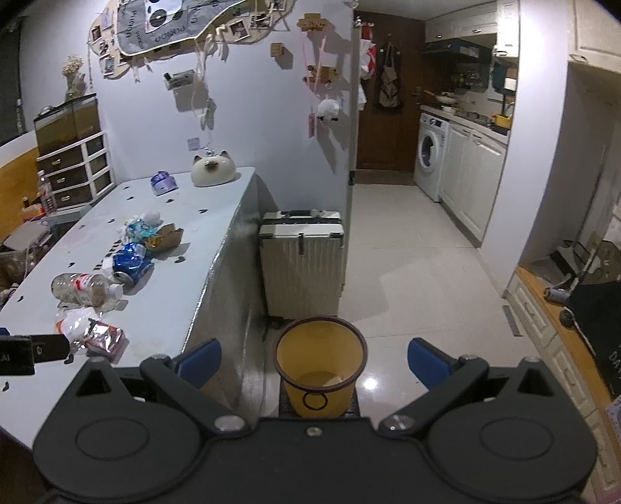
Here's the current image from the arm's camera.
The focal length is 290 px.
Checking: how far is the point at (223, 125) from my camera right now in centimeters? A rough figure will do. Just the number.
104

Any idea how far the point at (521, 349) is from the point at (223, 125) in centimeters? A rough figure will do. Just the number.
182

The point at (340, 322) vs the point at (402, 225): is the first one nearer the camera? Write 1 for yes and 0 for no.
1

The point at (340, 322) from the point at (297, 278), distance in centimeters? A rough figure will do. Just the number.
48

